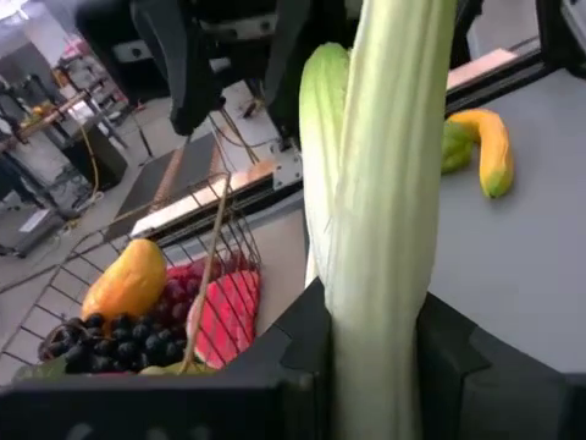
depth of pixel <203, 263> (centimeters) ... 48.0
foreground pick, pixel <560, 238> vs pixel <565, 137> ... pixel <560, 238>
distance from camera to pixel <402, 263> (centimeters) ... 7.6
